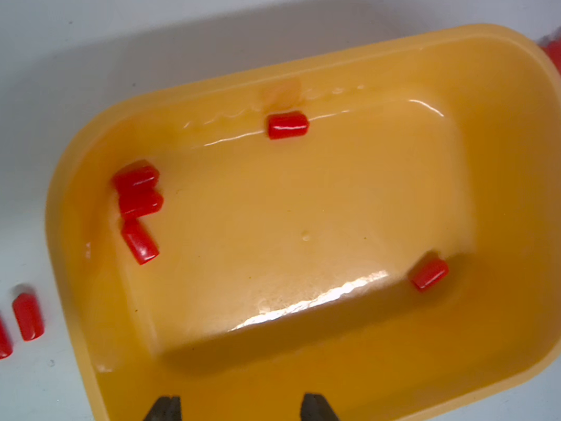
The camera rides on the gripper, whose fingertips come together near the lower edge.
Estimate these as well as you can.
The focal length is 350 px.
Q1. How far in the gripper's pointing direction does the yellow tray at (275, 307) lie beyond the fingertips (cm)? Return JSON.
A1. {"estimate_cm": 10.8}

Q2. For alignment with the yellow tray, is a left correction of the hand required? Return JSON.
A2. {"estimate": false}

